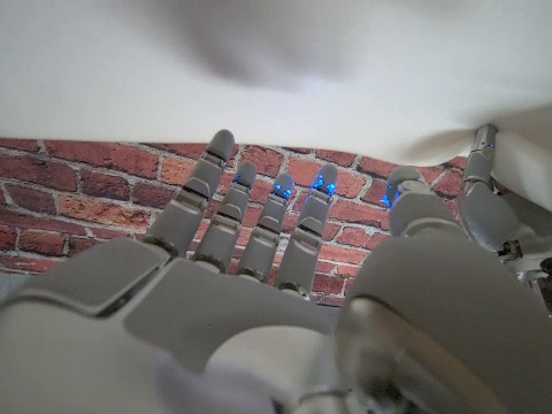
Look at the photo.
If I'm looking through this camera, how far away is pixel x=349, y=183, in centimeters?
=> It's roughly 56.5 cm from the lens.
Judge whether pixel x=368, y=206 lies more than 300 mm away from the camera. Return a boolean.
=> True
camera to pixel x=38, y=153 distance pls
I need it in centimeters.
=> Somewhere near 45.1 cm.
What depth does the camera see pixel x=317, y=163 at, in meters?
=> I'd estimate 0.524 m.
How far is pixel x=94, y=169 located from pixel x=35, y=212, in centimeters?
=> Approximately 18.4 cm.
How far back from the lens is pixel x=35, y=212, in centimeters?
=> It's 52.7 cm away.
